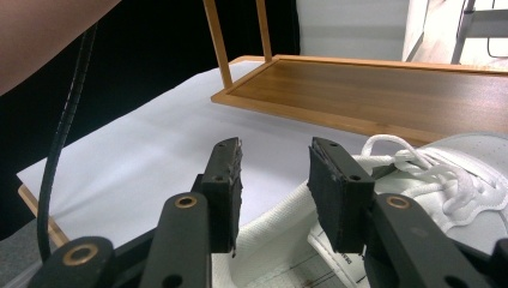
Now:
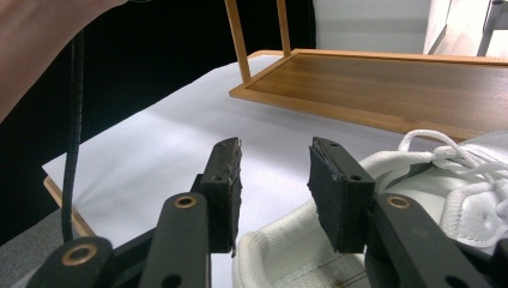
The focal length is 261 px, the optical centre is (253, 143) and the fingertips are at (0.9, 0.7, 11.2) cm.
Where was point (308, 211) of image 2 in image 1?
[277, 214]
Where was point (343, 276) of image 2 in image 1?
[313, 276]
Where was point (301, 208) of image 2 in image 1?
[270, 211]
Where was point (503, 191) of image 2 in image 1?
[452, 190]
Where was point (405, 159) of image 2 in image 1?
[367, 162]
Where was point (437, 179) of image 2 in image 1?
[399, 180]
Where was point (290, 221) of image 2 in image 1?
[259, 224]
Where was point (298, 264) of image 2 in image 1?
[270, 266]
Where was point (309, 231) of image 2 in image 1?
[280, 233]
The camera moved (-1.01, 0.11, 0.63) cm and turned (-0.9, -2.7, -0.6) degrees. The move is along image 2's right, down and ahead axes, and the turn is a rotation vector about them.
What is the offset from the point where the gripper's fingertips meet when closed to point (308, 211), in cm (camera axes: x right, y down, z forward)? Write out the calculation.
In image 1: (277, 214)
Lens distortion: small
Corrected for the turn = (277, 214) rotated by (0.9, 2.7, 0.6) degrees = (289, 210)
Parallax in x = 289 − 308 = -19 px
Pixels from centre = 289 − 253 = 36 px
Depth = (focal length × move right − pixels from centre × move ahead) / parallax = (261 × (-1.01) − 36 × 0.63) / (-19) = (-263.61 − 22.68) / (-19) = -286.29 / (-19) = 15.1 cm
Right of the camera = (x − centre x) × depth / focal length = (308 − 253) × 15.1 / 261 = 3.2 cm
Down from the camera = (y − centre y) × depth / focal length = (211 − 143) × 15.1 / 261 = 3.9 cm
Offset = (right, down, depth) − fingertips = (3.2, 3.9, 15.1) − (0.9, 0.7, 11.2) = (2.3, 3.2, 3.9) cm
Between the fingers? no
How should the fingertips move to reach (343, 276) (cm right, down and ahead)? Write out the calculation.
In image 1: (313, 276)
Lens distortion: small
Corrected for the turn = (313, 276) rotated by (0.9, 2.7, 0.6) degrees = (324, 273)
Parallax in x = 324 − 343 = -19 px
Pixels from centre = 324 − 253 = 71 px
Depth = (focal length × move right − pixels from centre × move ahead) / parallax = (261 × (-1.01) − 71 × 0.63) / (-19) = (-263.61 − 44.73) / (-19) = -308.34 / (-19) = 16.2 cm
Right of the camera = (x − centre x) × depth / focal length = (343 − 253) × 16.2 / 261 = 5.6 cm
Down from the camera = (y − centre y) × depth / focal length = (276 − 143) × 16.2 / 261 = 8.3 cm
Offset = (right, down, depth) − fingertips = (5.6, 8.3, 16.2) − (0.9, 0.7, 11.2) = (4.7, 7.6, 5.0) cm
Between the fingers? no
